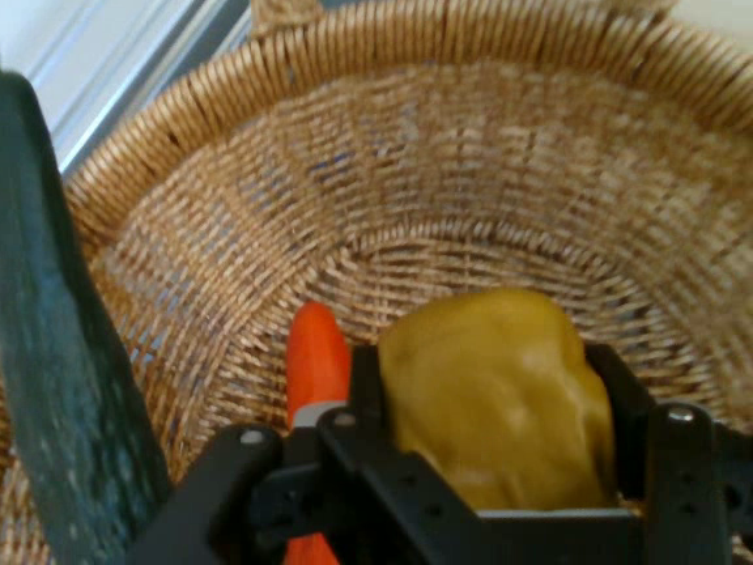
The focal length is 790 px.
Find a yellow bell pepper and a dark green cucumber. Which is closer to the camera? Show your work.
Yellow bell pepper: pixel (497, 396), depth ≈ 14.5 cm
Dark green cucumber: pixel (54, 369), depth ≈ 19.2 cm
Comparison: 14.5 < 19.2
Answer: yellow bell pepper
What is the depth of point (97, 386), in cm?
19.5
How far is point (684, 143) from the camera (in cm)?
21.6
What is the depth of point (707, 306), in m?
0.236
